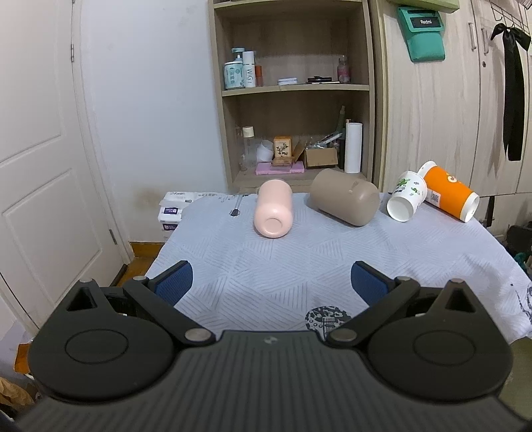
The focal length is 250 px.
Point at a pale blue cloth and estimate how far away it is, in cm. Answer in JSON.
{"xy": [299, 265], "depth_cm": 32.6}
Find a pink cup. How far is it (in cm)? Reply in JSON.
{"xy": [273, 209], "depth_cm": 36.4}
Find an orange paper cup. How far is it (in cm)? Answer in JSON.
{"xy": [449, 195], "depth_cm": 38.2}
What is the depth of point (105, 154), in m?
1.17
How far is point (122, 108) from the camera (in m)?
1.06
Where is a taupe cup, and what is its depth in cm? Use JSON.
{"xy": [346, 196], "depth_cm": 37.5}
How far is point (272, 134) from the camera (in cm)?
101.8
